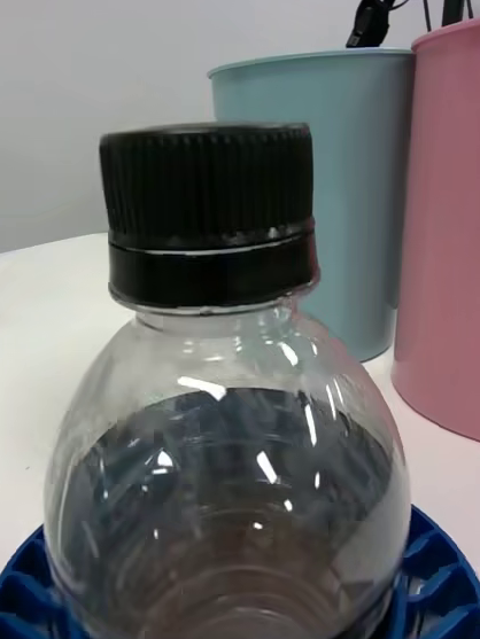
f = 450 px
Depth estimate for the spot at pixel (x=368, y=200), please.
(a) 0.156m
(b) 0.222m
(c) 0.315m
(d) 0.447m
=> c
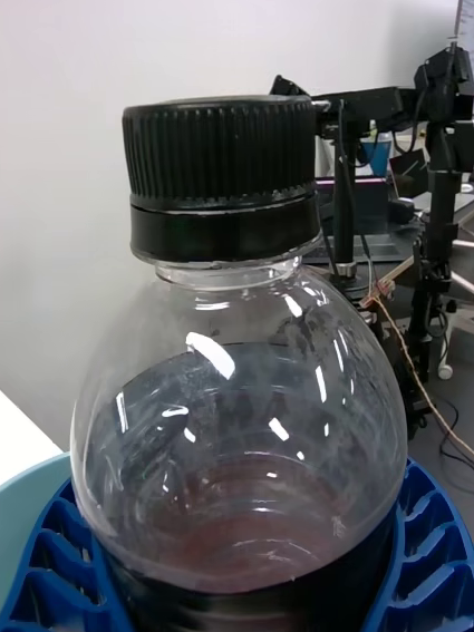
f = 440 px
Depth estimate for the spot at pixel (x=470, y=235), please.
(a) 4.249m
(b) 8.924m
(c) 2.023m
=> c
